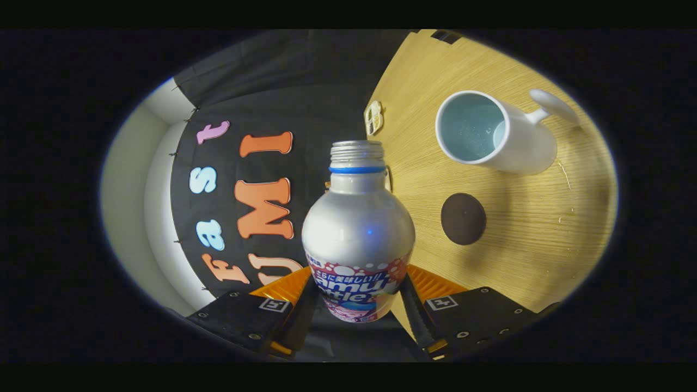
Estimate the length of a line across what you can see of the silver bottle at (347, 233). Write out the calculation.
Actual span ≈ 6.0 cm
Edge pixels: (303, 247), (409, 214)
Span in the image = √((409 − 303)² + (247 − 214)²) = 111 px
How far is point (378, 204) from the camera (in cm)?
8.6
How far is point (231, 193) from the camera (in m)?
0.58
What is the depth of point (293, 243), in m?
0.65
